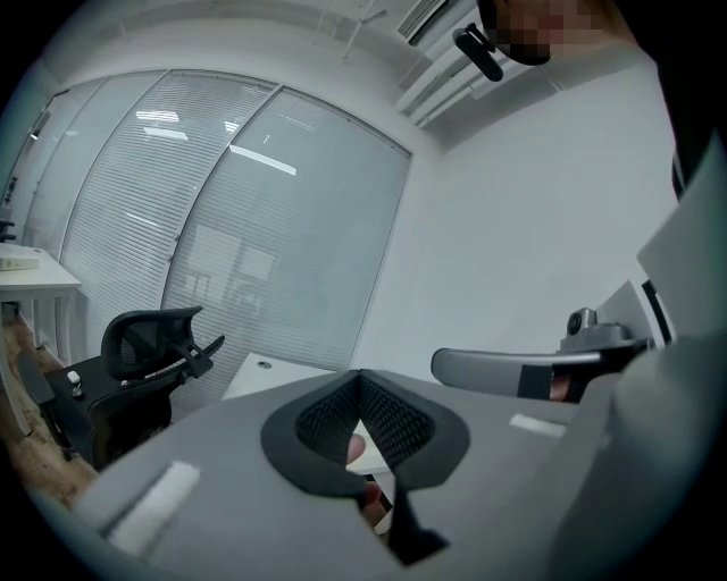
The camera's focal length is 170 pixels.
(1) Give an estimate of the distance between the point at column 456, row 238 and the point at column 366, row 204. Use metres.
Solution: 0.56 m
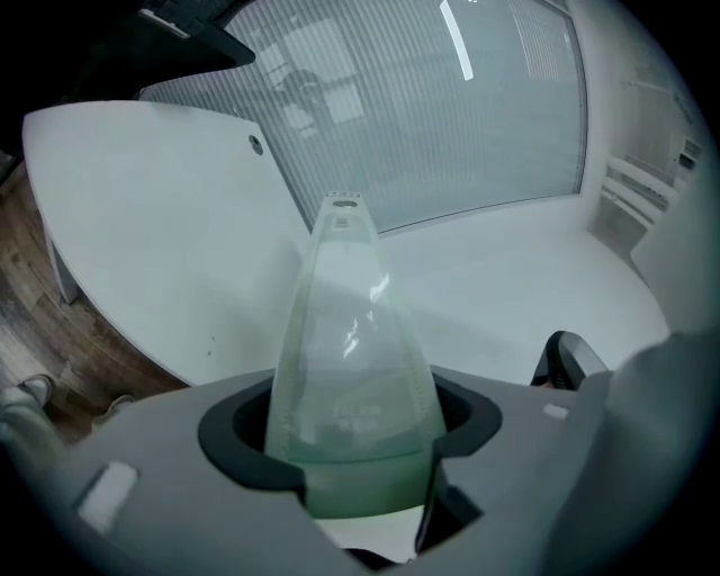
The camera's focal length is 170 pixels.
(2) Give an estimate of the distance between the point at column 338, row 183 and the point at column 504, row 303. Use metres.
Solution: 0.81 m
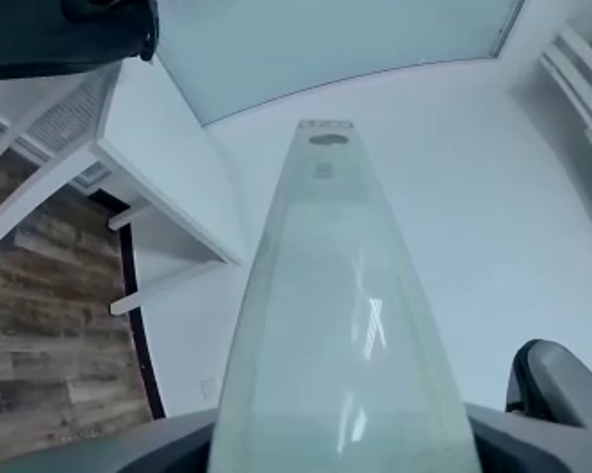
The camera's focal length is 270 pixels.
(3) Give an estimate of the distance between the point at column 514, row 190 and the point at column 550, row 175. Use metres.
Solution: 0.31 m
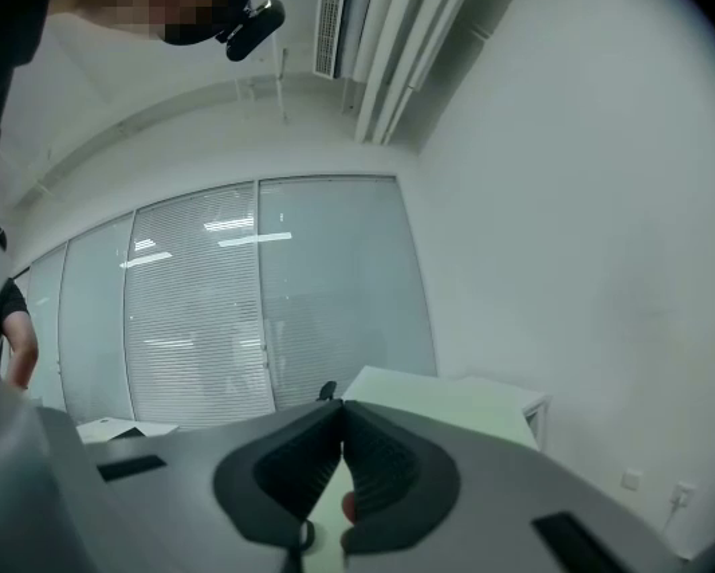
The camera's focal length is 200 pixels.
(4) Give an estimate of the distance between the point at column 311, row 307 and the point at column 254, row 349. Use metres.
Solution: 0.42 m
